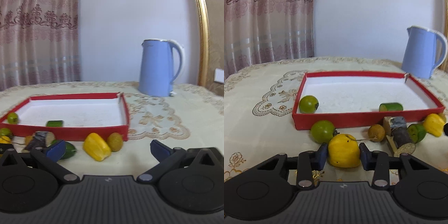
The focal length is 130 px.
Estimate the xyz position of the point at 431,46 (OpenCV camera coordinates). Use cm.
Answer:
(39.6, -28.2, 38.3)

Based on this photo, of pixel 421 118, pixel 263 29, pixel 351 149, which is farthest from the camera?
pixel 263 29

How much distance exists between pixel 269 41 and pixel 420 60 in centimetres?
101.6

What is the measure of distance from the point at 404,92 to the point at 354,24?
103.8cm

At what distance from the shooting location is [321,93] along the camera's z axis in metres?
0.304

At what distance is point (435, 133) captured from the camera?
0.618 feet

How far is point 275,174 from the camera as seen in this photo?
65mm

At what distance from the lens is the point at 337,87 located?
0.334m

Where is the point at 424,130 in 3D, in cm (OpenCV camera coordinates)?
(14.1, 3.0, 17.1)

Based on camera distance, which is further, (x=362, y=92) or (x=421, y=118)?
(x=362, y=92)

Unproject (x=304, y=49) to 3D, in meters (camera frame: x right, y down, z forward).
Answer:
(-0.347, -0.656, 1.226)

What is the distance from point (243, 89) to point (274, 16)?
0.775m

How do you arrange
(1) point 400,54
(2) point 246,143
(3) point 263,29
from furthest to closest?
1. (1) point 400,54
2. (3) point 263,29
3. (2) point 246,143

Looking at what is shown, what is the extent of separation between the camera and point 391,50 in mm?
1036

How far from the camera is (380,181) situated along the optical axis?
0.195 feet

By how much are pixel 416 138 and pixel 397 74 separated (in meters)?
0.257

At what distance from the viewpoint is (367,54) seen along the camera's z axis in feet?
3.735

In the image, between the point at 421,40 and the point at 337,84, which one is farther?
the point at 421,40

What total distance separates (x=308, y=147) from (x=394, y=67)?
55.2 centimetres

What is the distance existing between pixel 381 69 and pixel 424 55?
21.2 centimetres

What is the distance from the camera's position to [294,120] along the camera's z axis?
197 millimetres

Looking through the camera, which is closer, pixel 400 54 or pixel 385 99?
pixel 385 99

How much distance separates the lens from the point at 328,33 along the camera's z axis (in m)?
1.146
